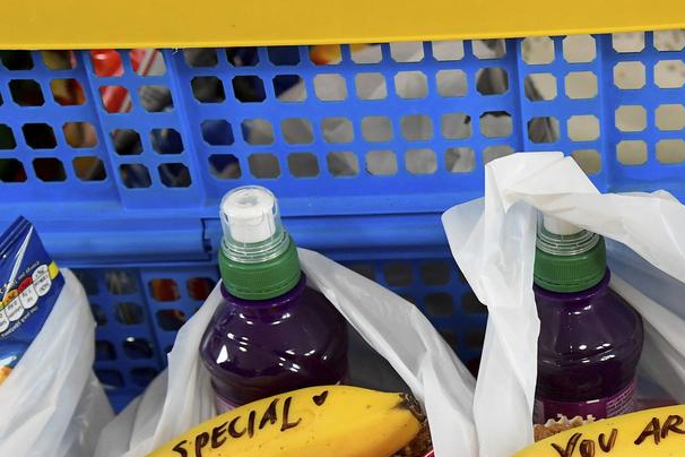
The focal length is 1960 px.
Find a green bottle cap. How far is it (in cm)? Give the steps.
Position in the image: (256, 246)
Edge pixels: (243, 187), (268, 299)
Size in pixels = √((268 - 243)² + (299 - 187)²) = 115 px
Real size ≈ 4.7 cm
Distance = focal length · real size / size in pixels = 1960 · 4.7 / 115 = 80.1 cm
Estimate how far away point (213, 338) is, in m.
0.856
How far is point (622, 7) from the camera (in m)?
0.811
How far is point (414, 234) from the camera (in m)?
0.884
